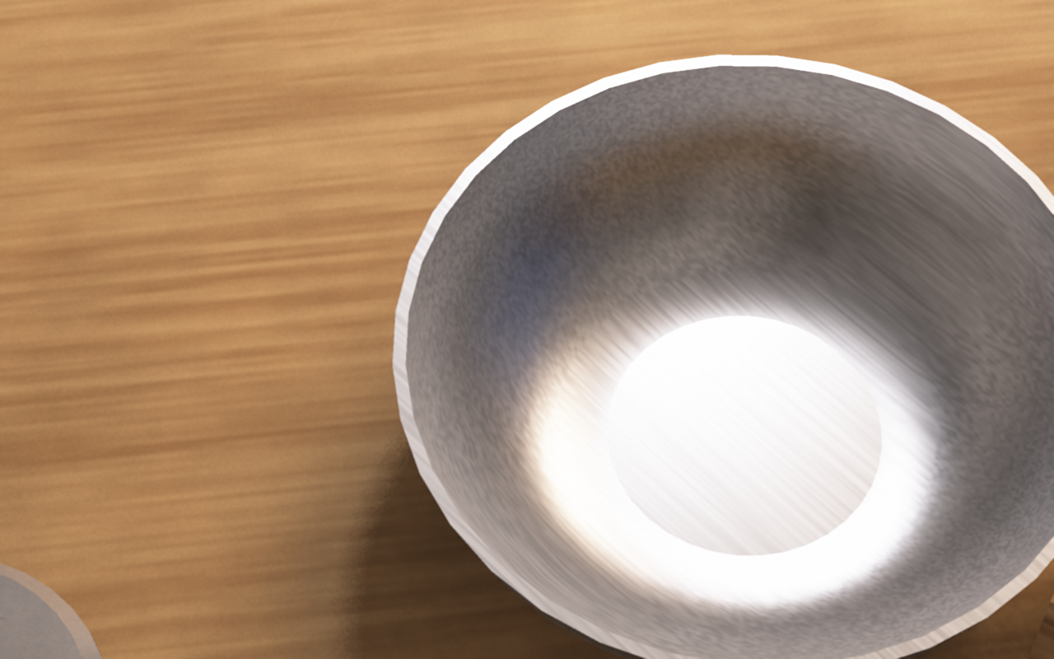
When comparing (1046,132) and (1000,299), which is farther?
(1046,132)

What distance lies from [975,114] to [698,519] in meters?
0.148

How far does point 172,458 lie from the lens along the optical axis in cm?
62.5

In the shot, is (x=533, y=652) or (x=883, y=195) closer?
(x=533, y=652)

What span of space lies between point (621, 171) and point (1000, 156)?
95 millimetres

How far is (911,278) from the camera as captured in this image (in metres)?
0.636

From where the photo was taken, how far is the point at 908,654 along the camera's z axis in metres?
0.544

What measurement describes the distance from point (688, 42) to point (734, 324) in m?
0.095

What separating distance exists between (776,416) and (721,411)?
0.014m

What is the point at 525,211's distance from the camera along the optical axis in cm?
62.9

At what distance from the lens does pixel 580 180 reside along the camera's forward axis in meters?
0.636

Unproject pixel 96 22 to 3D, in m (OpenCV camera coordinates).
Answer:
(-0.120, -0.085, 0.698)

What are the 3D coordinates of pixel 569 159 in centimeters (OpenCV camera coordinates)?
(1.1, -4.3, 63.2)

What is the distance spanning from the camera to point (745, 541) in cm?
60.7

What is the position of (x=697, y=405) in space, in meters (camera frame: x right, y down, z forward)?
(0.043, 0.019, 0.627)

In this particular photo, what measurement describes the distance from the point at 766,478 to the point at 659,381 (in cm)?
3.8

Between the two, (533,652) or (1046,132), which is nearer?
(533,652)

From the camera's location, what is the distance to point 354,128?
0.678m

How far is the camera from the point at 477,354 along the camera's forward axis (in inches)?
24.28

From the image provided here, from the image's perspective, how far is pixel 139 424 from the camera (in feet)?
2.067

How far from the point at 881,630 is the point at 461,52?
210 millimetres
